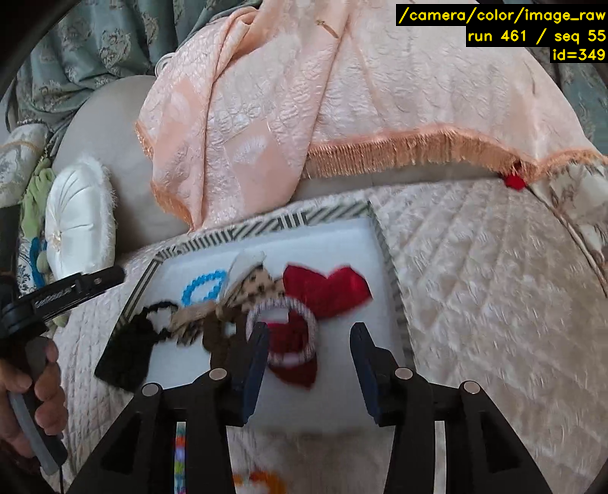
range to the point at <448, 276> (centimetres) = 19.4
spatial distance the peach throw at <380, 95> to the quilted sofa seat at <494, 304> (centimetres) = 28.9
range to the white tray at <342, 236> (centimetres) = 27.3
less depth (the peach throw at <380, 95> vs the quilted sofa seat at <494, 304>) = quilted sofa seat
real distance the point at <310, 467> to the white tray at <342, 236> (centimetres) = 23.7
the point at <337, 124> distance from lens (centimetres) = 27.5
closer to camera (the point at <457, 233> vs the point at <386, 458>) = point at <386, 458>
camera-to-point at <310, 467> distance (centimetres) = 11.7
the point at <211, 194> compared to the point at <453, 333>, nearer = point at <453, 333>
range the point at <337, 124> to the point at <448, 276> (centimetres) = 23.9
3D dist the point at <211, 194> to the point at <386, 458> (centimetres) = 44.6
